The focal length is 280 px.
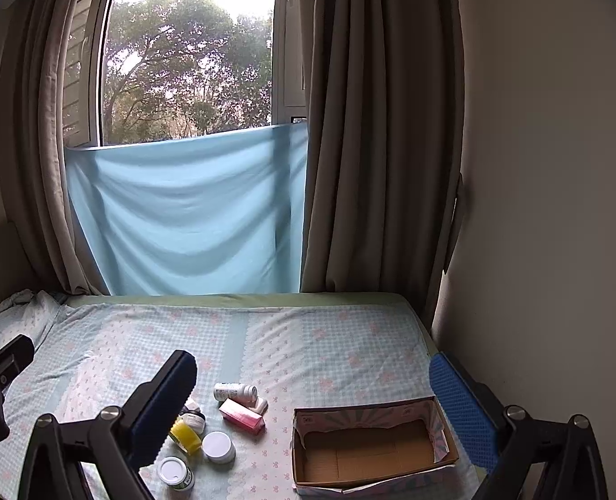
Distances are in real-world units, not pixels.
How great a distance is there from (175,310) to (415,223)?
82.3 cm

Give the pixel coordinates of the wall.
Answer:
[558, 238]

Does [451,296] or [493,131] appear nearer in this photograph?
[493,131]

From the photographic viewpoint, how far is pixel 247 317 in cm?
78.8

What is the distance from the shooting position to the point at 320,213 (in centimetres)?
85.1

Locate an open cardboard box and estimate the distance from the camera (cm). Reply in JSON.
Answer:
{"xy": [374, 484], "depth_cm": 29.6}

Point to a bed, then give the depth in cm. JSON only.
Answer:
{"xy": [334, 341], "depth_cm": 70.3}

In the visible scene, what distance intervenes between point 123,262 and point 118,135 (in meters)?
0.545

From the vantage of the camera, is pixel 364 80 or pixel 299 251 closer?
pixel 364 80

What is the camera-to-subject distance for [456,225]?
2.596 feet

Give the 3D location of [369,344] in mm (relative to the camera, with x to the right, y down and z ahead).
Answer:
(165, 248, 690)

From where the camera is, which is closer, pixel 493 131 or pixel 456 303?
pixel 493 131

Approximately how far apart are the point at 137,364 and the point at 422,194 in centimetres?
96.7

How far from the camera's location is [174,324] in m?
0.743

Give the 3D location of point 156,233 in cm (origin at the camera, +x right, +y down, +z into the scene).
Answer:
(-60.4, -7.7, 98.6)

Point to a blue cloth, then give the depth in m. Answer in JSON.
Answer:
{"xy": [190, 220], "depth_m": 0.978}

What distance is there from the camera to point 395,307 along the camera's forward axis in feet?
2.731

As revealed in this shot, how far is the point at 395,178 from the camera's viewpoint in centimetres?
79.4

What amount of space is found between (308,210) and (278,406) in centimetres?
58.2

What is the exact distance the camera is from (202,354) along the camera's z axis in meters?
0.653

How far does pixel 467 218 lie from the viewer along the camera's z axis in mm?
750
